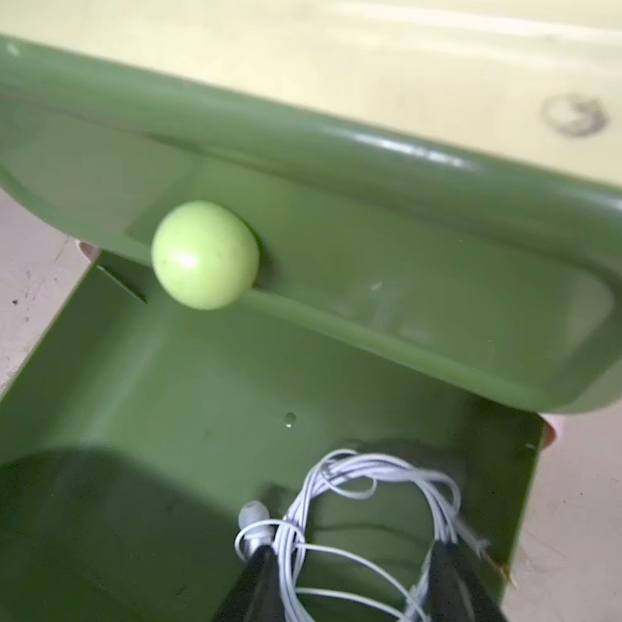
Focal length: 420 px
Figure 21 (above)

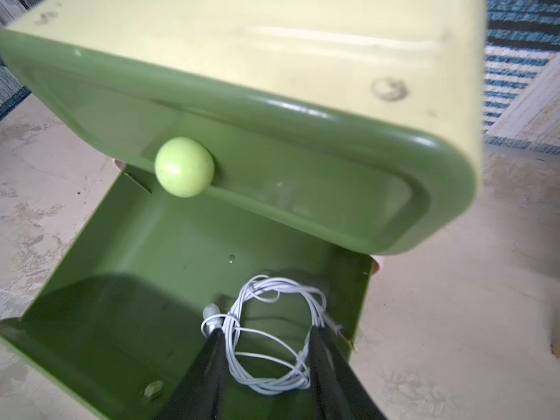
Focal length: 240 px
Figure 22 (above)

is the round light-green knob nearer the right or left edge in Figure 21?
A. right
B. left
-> B
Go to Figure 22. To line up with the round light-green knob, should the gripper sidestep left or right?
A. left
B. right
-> A
